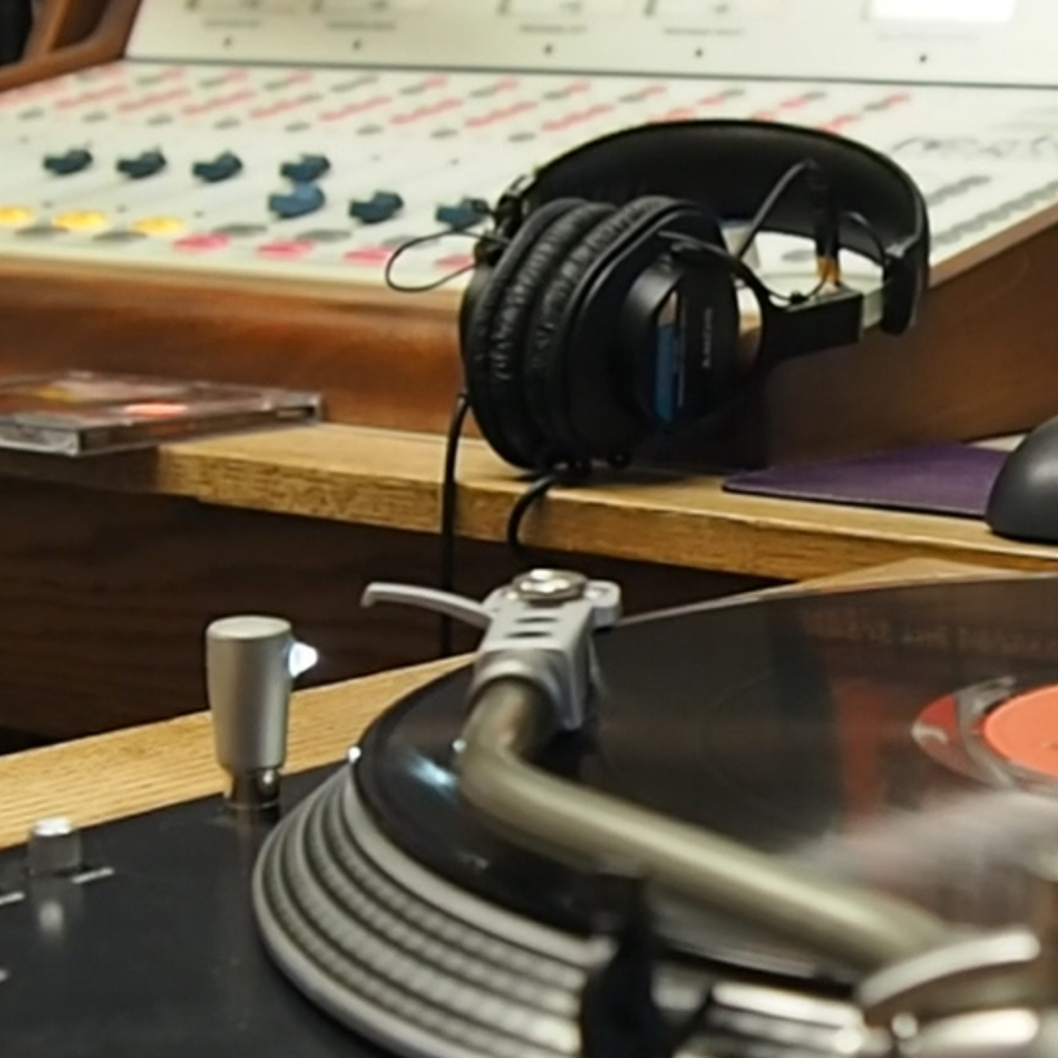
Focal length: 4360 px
**How far away from the viewer does the audio mixing console sit in feet? Number only.**
6.2

**So how far away from us is the headphones in this picture in feet? Number only.**
4.7

**how long is the thing, the headphone ear cup at (x=511, y=328)
(Unit: feet) Number only.**
0.3

**What depth does the camera see the headphone headband at in feet? Number only.**
5.2

**How much distance separates the camera from the cd case insert in feet? Number only.**
5.0

